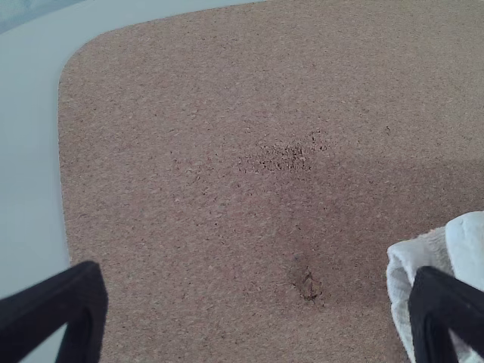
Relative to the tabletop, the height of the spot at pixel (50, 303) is 13.8cm.
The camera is 20.7cm above the tabletop.
